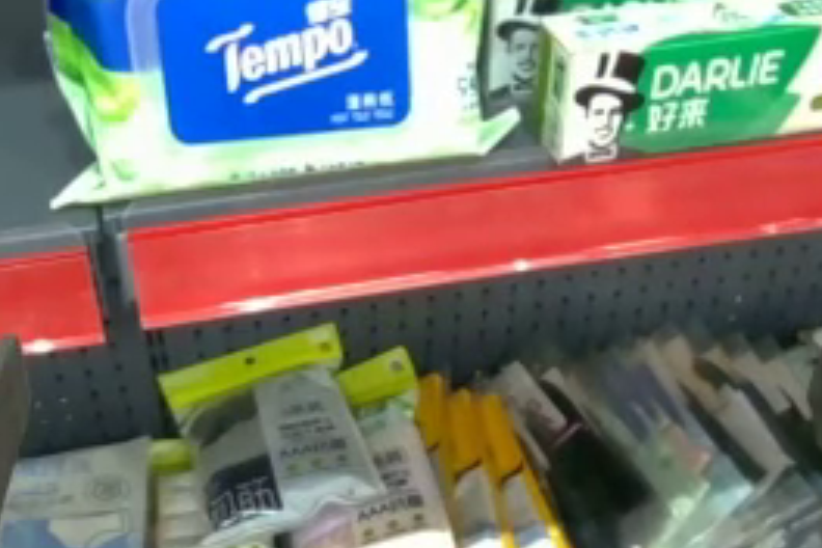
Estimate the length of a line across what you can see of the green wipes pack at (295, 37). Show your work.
Physical size: about 16.8 cm
Edges: (52, 50), (481, 28)
Size in the image = sqrt((481 - 52)^2 + (50 - 28)^2) = 430 px
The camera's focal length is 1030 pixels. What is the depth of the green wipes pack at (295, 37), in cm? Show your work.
Distance = focal length * physical size / size in the image = 1030 * 16.8 / 430 = 40.2 cm
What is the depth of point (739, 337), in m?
0.932
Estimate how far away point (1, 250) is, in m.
0.410
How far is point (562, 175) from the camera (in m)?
0.431
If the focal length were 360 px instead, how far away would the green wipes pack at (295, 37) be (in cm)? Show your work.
Distance = focal length * physical size / size in the image = 360 * 16.8 / 430 = 14.1 cm
